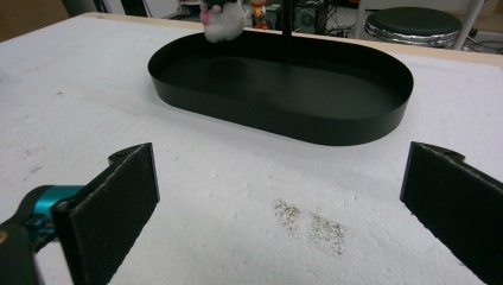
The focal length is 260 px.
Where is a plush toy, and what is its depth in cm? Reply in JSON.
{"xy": [222, 12], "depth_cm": 32.3}
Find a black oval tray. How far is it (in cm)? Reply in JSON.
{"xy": [318, 92], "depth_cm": 28.9}
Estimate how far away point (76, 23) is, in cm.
55.9
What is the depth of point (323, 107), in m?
0.267
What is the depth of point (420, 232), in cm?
16.3
